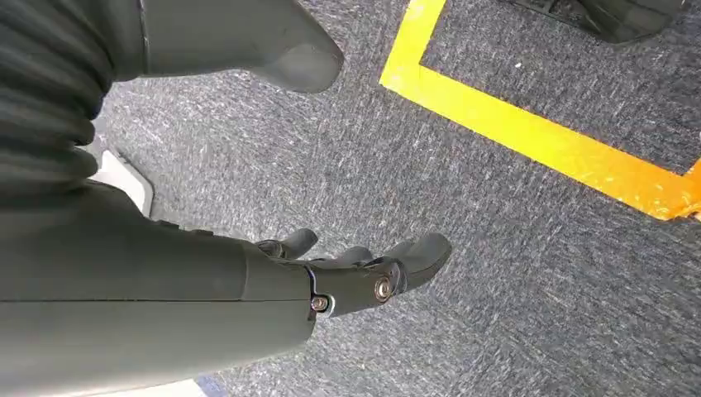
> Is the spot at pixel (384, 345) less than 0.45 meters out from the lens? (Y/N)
N.
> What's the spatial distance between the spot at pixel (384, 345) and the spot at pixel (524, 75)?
In the real scene, the spot at pixel (384, 345) and the spot at pixel (524, 75) are separated by 0.608 meters, point to point.
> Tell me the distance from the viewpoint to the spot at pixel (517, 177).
The spot at pixel (517, 177) lies at roughly 0.592 meters from the camera.
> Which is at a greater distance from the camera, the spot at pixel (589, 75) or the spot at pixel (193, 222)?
When the spot at pixel (589, 75) and the spot at pixel (193, 222) are compared by camera distance, the farther is the spot at pixel (193, 222).
